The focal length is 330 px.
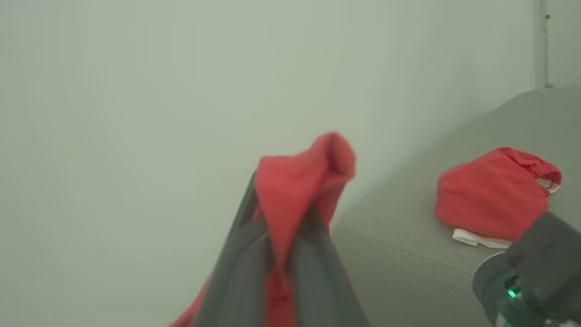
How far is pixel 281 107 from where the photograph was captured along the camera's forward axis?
2.571 feet

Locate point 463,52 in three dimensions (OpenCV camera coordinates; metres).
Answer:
(0.655, -0.418, 1.233)

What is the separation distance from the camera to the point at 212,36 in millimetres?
646

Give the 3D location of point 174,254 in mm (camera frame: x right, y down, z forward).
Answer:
(-238, 187, 677)

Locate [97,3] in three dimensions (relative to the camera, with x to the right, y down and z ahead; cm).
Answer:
(-31.7, -26.4, 51.9)

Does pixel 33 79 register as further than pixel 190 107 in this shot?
No

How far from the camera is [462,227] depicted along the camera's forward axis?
551mm

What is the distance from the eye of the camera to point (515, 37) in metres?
1.479

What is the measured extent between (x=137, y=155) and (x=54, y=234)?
0.185 m

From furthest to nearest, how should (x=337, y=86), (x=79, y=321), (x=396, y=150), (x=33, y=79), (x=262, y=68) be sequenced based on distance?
(x=396, y=150), (x=337, y=86), (x=262, y=68), (x=79, y=321), (x=33, y=79)

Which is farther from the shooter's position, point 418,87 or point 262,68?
point 418,87

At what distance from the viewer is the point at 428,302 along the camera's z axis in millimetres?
561

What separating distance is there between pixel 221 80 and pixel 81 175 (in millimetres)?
314

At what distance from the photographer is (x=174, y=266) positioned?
26.82 inches

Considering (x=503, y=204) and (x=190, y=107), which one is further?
(x=190, y=107)

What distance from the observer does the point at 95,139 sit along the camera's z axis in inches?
21.77

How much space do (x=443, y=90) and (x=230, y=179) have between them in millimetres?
875

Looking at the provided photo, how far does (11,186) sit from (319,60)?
670mm

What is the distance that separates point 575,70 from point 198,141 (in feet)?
5.482

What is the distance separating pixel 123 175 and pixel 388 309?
55.9 centimetres

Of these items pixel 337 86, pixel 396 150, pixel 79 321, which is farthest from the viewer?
pixel 396 150

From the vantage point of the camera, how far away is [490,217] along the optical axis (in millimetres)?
517

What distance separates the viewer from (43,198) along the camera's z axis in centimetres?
52.1
